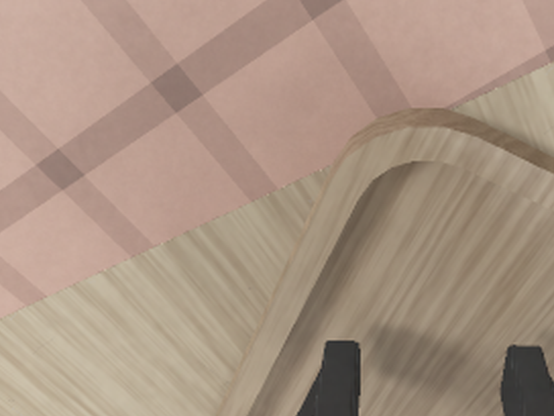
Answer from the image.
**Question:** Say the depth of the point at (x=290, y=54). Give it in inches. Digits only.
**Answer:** 5.0

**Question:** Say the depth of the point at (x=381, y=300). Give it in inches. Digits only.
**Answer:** 5.8

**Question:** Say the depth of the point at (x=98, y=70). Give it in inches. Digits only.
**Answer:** 5.4

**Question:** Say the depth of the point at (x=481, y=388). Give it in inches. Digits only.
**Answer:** 6.2

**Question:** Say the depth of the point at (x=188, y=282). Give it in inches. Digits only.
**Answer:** 6.3

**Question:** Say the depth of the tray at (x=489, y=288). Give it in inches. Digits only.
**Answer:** 5.5

